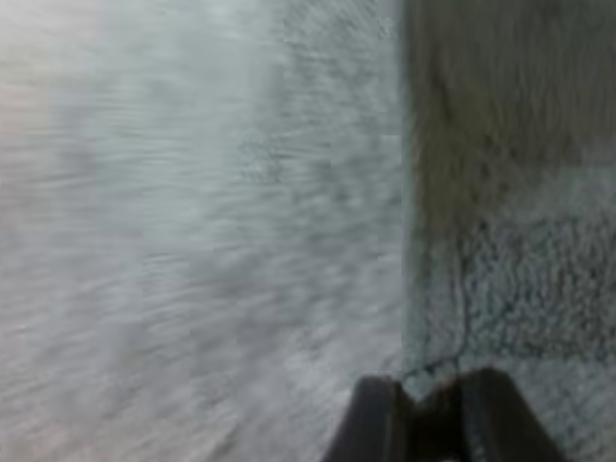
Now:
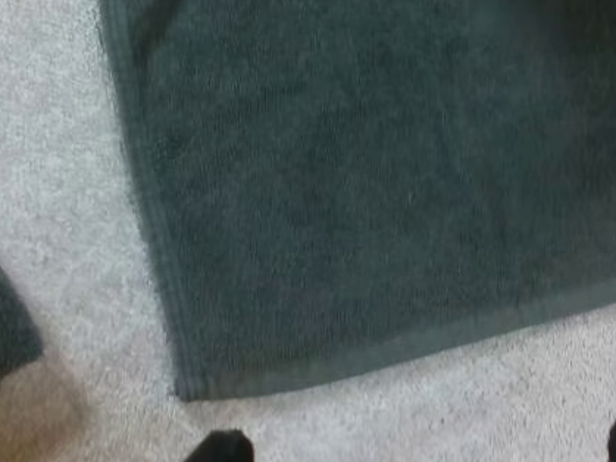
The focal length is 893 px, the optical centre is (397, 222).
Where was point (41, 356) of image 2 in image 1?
out of view
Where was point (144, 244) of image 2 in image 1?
out of view
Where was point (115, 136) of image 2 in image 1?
out of view
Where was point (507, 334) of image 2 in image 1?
out of view
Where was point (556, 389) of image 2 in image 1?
out of view
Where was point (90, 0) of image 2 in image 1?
out of view
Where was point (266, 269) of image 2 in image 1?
out of view
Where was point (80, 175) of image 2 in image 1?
out of view
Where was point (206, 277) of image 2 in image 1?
out of view
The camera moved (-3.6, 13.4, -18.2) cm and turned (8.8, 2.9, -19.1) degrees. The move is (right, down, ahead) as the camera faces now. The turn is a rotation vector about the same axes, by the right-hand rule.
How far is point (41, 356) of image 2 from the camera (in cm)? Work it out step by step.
In image 1: out of view, so can't triangulate
Depth ≈ 35.2 cm
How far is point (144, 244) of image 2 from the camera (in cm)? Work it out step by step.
In image 1: out of view, so can't triangulate
Depth ≈ 36.9 cm
